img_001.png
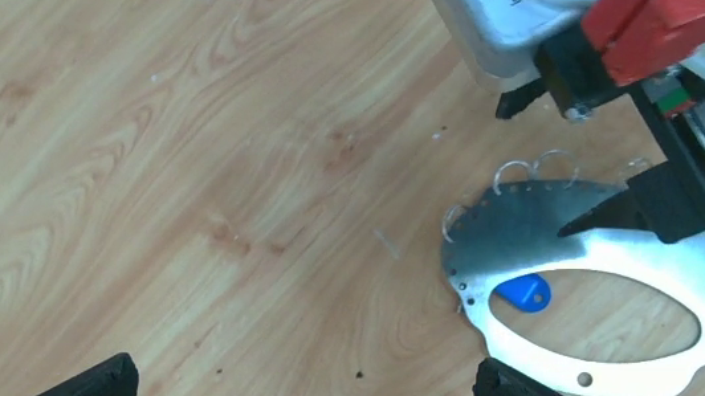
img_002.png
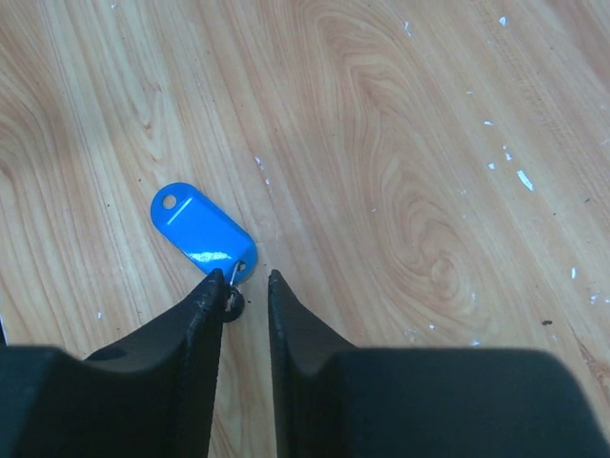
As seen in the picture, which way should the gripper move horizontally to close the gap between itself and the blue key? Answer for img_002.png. left
